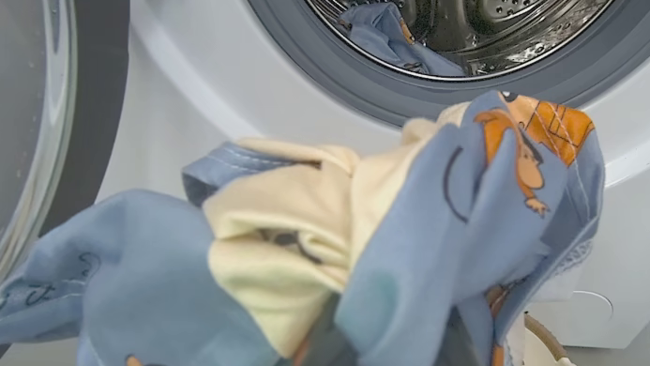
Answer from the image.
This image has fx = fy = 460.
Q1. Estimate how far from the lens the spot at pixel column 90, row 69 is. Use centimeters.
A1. 27.0 cm

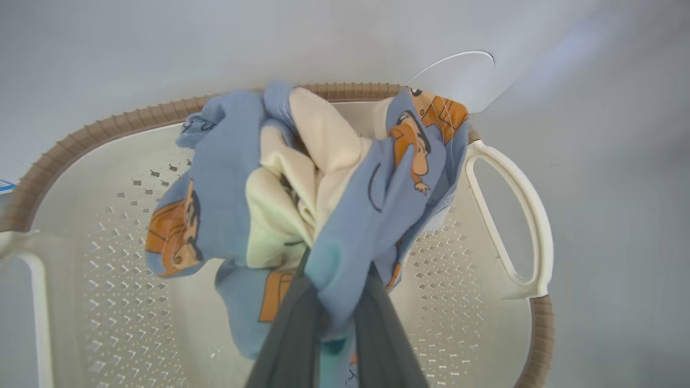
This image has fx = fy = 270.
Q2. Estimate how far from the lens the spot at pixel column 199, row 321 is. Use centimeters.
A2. 23.3 cm

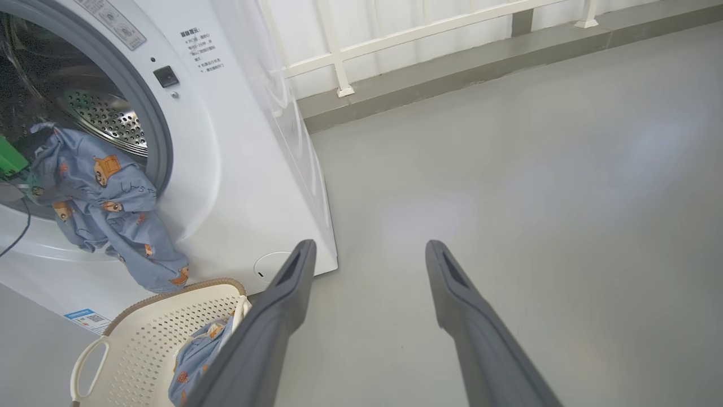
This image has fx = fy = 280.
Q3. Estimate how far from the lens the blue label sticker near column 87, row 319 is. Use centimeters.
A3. 54.4 cm

